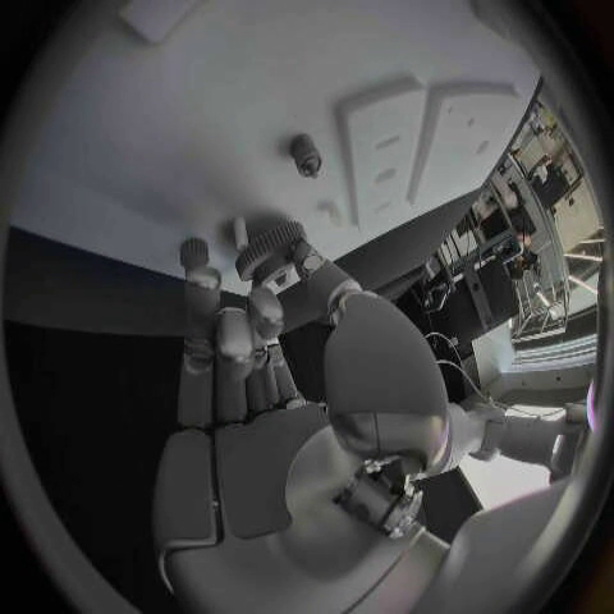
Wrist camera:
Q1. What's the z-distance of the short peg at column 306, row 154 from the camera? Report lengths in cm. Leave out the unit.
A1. 7.3

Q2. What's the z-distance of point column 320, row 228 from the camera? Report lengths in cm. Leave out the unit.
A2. 15.7

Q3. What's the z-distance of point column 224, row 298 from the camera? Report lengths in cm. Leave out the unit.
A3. 20.7

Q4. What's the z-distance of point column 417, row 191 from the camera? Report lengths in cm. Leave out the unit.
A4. 13.2

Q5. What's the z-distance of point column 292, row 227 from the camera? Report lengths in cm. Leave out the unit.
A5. 11.2

